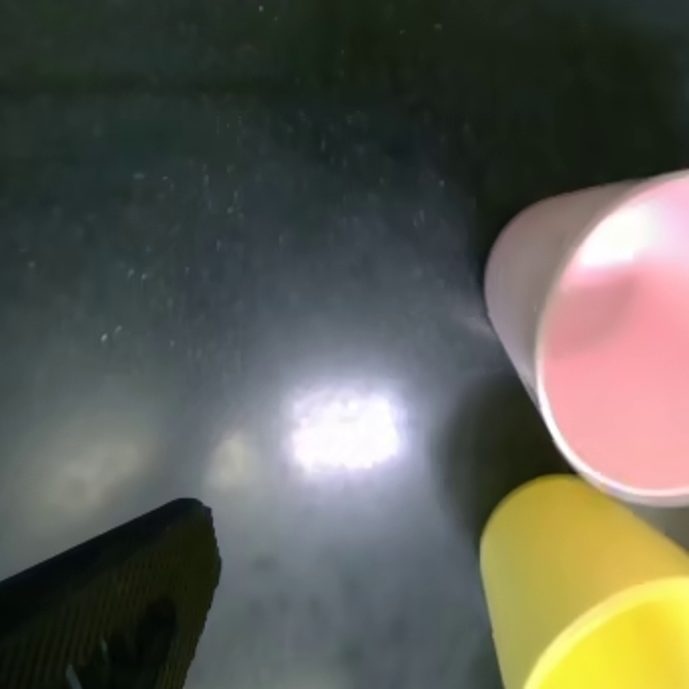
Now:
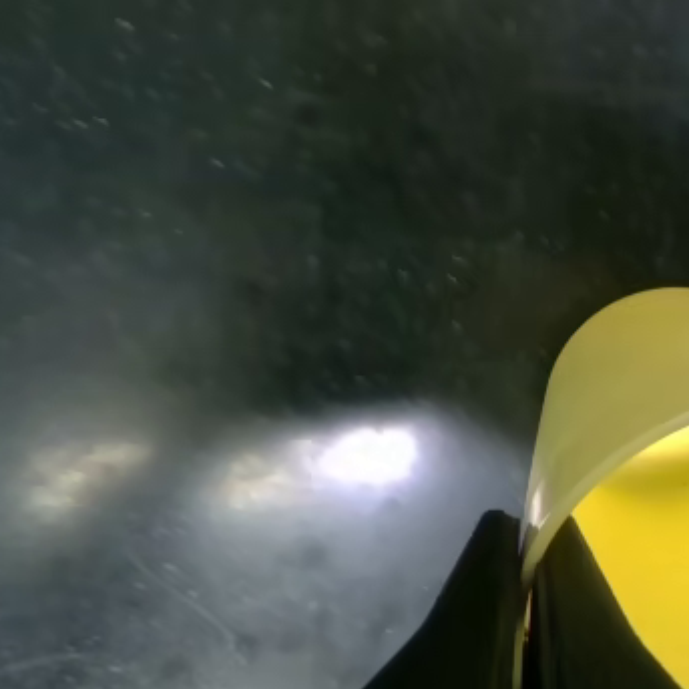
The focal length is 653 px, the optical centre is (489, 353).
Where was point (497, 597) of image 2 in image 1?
on the gripper
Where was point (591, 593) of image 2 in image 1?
on the gripper
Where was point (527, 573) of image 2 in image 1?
on the gripper
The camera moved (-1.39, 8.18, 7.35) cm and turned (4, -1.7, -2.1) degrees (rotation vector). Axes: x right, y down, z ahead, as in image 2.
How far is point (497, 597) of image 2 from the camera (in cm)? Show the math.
Same point in image 1: it moves with the camera, so can't triangulate
Estimated depth ≈ 7.5 cm
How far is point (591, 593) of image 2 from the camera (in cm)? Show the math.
Same point in image 1: it moves with the camera, so can't triangulate
Estimated depth ≈ 7.5 cm
